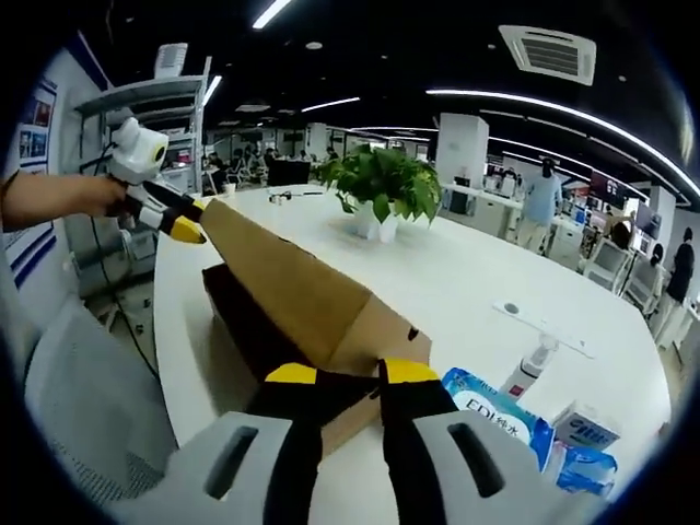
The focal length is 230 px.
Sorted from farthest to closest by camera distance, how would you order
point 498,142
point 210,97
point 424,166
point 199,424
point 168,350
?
point 498,142
point 210,97
point 424,166
point 168,350
point 199,424

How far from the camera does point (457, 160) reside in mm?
4707

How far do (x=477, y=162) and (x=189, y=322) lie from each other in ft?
19.29

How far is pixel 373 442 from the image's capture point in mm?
184

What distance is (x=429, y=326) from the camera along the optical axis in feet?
1.20

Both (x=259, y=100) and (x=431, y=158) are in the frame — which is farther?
(x=431, y=158)

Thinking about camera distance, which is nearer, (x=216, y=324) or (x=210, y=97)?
(x=216, y=324)

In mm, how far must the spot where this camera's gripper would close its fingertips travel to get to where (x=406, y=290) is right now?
355

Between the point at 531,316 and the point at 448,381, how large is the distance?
0.33 m

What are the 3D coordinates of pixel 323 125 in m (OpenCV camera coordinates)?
(-0.771, -3.671, 5.583)

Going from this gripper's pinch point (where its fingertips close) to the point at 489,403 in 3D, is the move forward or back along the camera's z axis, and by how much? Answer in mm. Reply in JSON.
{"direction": "forward", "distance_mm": 58}

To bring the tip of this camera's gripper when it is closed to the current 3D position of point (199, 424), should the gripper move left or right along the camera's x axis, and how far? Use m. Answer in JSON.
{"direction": "left", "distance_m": 0.181}

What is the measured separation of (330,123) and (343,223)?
612.4 cm

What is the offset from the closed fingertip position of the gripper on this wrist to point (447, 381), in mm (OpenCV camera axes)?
(100, 86, 94)

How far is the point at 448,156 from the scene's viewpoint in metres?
4.82

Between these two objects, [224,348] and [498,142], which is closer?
[224,348]

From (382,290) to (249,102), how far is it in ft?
20.47

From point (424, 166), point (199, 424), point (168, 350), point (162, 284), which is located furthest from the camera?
point (424, 166)

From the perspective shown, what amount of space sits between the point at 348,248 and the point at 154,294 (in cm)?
51.1

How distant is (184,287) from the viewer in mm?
397

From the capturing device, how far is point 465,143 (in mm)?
4460

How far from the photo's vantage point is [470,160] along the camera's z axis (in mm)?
4508

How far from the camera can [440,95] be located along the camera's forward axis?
12.081ft

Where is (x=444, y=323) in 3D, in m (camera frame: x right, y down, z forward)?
(0.165, 0.115, 0.373)

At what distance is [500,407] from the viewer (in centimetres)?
17.7

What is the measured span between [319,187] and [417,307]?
1415 mm

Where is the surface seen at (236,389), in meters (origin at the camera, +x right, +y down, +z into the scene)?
(-0.140, 0.161, 0.223)
